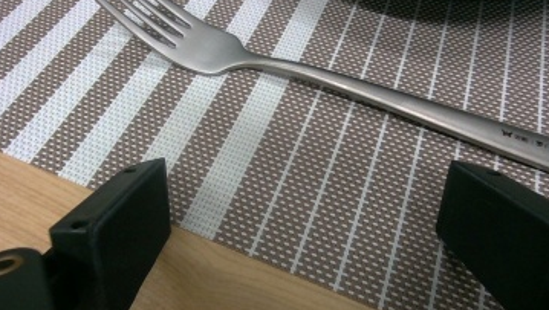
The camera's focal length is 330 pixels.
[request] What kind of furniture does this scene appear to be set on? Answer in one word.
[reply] Table
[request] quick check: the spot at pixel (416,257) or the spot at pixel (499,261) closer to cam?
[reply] the spot at pixel (499,261)
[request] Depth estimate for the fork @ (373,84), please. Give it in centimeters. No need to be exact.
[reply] 12 cm
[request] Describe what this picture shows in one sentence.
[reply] A metal fork lies on a brown and white striped placemat over a wooden surface, with two black gripper fingers at the sides of the view.
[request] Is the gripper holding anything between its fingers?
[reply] No, the gripper's black fingers are open and not holding anything.
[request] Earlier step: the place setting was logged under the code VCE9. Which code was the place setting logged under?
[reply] The place setting was logged under the code VCE9.
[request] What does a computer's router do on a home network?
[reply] A router passes data between the devices on the home network and the internet.
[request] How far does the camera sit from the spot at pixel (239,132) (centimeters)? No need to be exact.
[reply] 12 cm
